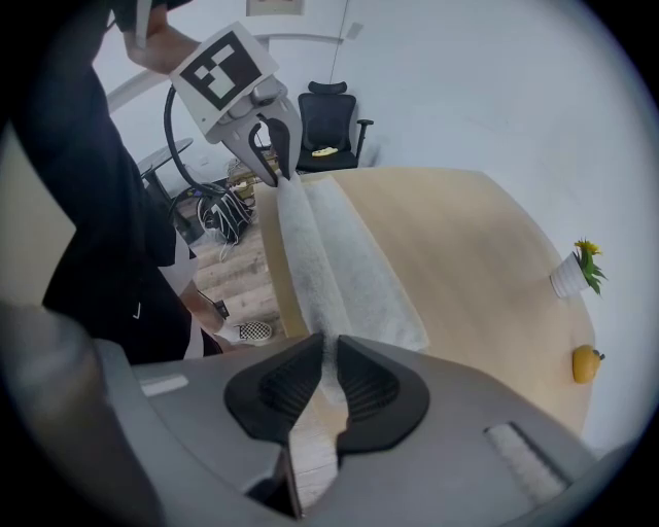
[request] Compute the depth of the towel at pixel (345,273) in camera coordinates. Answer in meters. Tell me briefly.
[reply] In camera coordinates, the towel at pixel (345,273) has a depth of 0.173 m.
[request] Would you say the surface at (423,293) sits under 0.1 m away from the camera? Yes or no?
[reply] no
